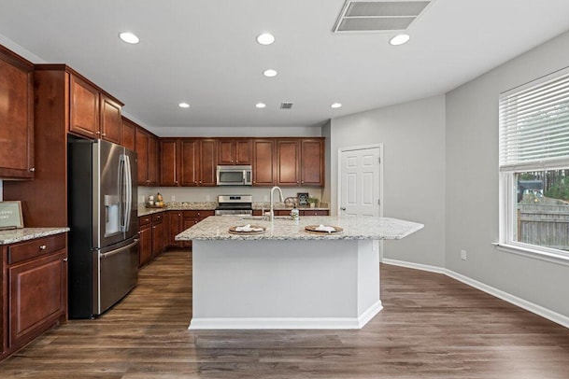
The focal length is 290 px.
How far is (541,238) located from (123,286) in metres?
4.42

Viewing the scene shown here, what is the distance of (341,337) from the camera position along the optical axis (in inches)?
93.0

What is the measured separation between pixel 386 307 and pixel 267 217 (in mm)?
1572

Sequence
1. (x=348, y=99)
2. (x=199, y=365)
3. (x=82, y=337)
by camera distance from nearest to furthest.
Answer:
(x=199, y=365) → (x=82, y=337) → (x=348, y=99)

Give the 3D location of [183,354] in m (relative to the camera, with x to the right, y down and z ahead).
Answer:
(-0.75, 1.22, 2.15)

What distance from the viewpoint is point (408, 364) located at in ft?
6.55

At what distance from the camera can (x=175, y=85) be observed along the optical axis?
373cm

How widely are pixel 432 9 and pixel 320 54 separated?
1.04 metres

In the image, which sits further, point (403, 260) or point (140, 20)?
point (403, 260)

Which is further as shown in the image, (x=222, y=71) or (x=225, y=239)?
(x=222, y=71)

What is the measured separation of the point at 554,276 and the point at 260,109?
4.20m

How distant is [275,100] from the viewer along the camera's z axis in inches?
171

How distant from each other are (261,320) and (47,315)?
1774 mm

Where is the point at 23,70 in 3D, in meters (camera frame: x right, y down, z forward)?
(-2.23, -1.02, 2.53)

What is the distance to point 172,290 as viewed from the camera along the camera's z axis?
3523mm

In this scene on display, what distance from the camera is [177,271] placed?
4368mm

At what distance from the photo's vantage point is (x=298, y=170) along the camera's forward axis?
5.91 meters

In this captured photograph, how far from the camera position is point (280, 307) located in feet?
8.40

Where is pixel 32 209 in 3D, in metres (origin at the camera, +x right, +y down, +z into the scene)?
(-2.26, 0.18, 2.64)

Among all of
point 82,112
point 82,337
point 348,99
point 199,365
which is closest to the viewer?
point 199,365

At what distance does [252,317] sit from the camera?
8.36 ft

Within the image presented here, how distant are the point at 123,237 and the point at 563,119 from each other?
4.52m

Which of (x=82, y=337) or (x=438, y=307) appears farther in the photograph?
(x=438, y=307)
